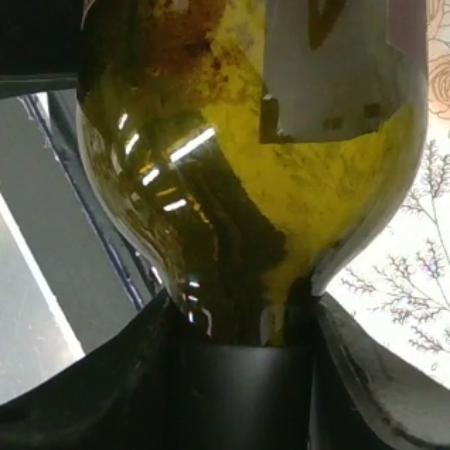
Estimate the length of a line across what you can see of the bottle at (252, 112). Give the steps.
True span ~ 6.5 cm
Opposite edges: (81, 112), (425, 112)
Span in pixels = 425 - 81 = 344 px
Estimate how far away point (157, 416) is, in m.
0.105
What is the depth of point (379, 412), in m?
0.077
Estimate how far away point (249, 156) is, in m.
0.105
